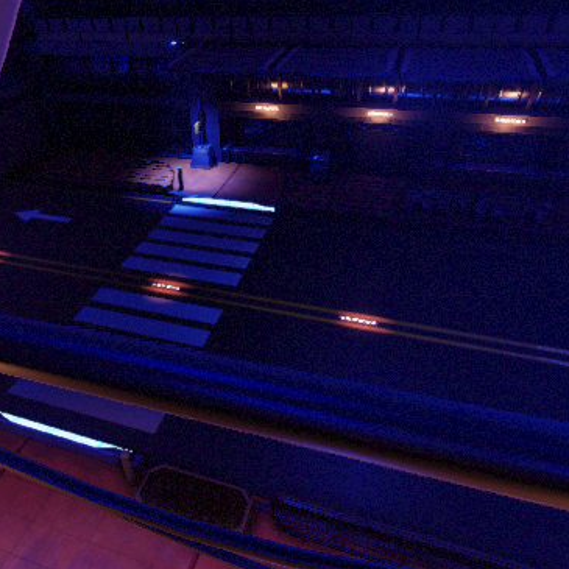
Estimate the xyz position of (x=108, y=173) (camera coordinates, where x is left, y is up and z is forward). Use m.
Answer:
(8.91, 5.58, 24.03)

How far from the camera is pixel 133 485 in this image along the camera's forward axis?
35.3 feet

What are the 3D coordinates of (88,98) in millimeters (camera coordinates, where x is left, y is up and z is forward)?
(10240, 9649, 24590)

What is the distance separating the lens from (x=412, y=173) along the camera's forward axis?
2331cm

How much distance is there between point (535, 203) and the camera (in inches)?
784

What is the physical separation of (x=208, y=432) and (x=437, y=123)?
16215 mm

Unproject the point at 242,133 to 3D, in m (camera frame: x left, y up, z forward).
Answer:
(2.19, 7.54, 24.56)

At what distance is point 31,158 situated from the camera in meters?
25.4

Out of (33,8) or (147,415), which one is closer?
(147,415)

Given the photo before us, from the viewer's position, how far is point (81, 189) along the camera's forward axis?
2306 centimetres

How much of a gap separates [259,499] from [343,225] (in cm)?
1214

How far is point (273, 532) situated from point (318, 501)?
50.5 inches

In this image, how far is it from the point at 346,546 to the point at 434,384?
522 cm

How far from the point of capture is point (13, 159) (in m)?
24.1

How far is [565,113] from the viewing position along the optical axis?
825 inches

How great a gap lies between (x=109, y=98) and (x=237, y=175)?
309 inches

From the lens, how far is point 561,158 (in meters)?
22.0

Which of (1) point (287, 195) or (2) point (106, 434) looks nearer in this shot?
(2) point (106, 434)

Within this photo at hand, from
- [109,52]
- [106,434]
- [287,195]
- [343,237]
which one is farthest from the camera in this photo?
[109,52]

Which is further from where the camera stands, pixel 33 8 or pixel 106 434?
pixel 33 8

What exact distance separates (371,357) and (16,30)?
77.4 feet

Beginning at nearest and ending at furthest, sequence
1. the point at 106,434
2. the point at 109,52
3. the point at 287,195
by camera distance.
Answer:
1. the point at 106,434
2. the point at 287,195
3. the point at 109,52

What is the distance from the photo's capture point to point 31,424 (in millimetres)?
12025
